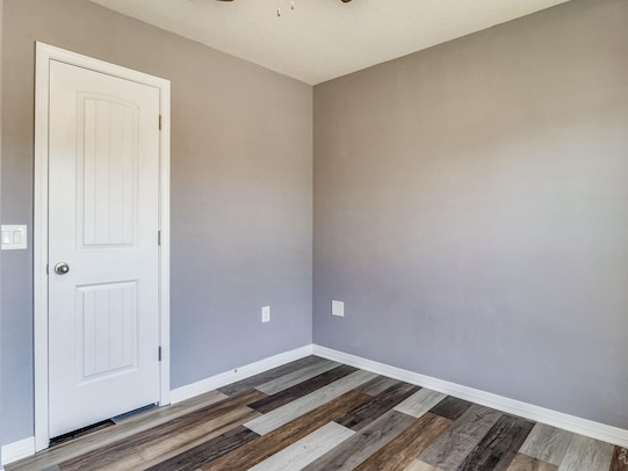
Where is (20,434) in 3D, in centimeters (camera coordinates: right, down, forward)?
(-149, 101, 196)

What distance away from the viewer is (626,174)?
2.05 meters

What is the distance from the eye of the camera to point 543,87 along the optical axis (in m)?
2.29

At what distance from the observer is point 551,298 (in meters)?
2.28

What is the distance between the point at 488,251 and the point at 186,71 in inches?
91.4

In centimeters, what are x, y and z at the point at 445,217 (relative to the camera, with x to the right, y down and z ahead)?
(91, -12, 270)

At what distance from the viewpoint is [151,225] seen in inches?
96.3

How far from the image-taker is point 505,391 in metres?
2.47

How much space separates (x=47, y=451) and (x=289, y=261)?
6.59 feet

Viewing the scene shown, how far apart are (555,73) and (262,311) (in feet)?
8.36

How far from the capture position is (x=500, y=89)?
2.45 metres

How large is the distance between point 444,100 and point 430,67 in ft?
0.88

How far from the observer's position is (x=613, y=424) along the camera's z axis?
210 cm

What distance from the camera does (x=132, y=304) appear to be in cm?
238

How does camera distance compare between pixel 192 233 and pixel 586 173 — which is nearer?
pixel 586 173

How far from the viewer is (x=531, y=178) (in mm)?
2338

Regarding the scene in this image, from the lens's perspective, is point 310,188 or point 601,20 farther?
point 310,188

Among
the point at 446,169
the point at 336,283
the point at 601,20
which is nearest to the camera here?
the point at 601,20

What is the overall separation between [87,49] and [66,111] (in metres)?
0.39

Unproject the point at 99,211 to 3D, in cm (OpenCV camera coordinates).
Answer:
(-123, -14, 222)

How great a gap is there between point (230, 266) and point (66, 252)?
3.55ft

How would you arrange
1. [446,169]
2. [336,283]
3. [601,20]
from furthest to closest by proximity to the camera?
[336,283]
[446,169]
[601,20]

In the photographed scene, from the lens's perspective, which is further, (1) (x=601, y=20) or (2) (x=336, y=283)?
(2) (x=336, y=283)
